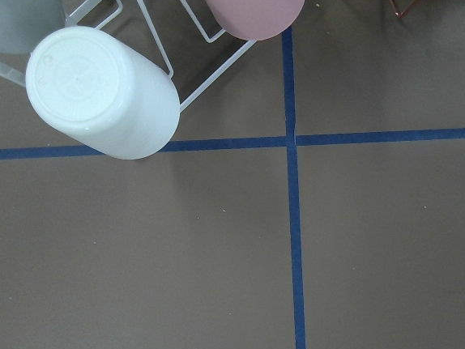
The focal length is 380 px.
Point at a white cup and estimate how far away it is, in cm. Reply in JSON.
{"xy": [94, 89], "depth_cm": 19.2}
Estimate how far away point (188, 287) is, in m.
0.36
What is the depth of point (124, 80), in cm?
19.4
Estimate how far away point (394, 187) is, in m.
0.36
